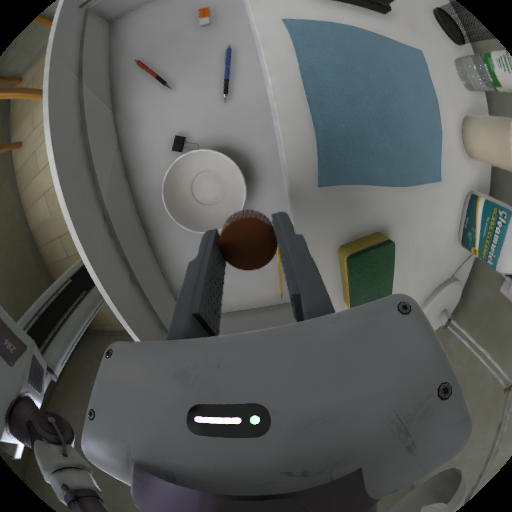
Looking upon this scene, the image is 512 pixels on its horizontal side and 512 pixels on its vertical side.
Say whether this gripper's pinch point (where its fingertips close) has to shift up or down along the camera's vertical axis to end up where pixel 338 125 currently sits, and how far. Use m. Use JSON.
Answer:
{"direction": "up", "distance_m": 0.106}

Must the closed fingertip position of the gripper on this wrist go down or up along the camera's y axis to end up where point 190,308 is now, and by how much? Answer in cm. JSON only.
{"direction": "down", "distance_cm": 4.4}

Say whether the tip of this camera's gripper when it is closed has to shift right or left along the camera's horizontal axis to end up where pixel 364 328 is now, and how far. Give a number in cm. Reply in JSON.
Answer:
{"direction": "right", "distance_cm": 3.2}

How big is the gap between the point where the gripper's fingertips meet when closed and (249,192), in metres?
0.258

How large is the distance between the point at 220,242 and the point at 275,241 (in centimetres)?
3.4

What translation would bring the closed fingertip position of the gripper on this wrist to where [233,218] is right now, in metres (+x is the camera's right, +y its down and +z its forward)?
(-0.008, -0.001, -0.024)

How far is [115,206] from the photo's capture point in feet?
0.994

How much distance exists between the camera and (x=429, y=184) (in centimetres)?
17.6

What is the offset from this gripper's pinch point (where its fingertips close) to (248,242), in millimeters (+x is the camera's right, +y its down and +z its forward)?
(2, 14, -23)

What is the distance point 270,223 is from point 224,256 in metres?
0.036

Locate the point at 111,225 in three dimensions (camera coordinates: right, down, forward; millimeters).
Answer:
(-268, -57, 292)

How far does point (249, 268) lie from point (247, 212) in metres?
0.037

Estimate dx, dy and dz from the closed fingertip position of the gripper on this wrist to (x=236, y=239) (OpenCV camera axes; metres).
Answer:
(-0.006, 0.012, -0.025)

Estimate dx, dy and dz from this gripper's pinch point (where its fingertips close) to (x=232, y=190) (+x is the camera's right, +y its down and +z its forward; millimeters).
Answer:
(-38, -102, 211)

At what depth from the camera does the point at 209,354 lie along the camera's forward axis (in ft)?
0.148

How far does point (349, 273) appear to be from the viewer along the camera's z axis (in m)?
0.195

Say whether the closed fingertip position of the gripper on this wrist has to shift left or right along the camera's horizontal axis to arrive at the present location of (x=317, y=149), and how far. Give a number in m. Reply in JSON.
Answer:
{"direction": "right", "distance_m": 0.065}

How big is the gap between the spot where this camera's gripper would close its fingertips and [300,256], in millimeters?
69

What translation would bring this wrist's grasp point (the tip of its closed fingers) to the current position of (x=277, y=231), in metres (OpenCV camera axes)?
(0.018, 0.009, -0.037)

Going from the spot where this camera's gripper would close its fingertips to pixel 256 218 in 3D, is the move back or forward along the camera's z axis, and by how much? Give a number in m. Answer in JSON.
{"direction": "back", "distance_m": 0.030}
